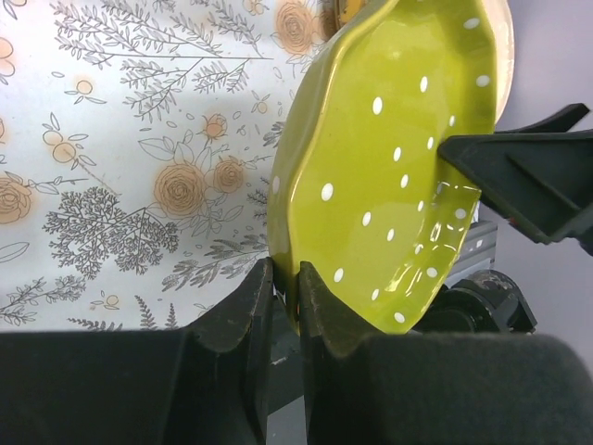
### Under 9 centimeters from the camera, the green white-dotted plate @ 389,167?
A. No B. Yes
A. No

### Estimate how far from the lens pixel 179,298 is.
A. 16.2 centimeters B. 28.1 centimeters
B. 28.1 centimeters

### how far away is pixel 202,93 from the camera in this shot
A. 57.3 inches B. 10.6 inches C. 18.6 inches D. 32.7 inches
B. 10.6 inches

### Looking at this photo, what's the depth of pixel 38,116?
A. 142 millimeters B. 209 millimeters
B. 209 millimeters

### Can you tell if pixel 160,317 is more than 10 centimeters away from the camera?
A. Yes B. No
A. Yes

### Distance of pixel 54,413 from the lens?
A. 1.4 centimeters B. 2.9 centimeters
B. 2.9 centimeters

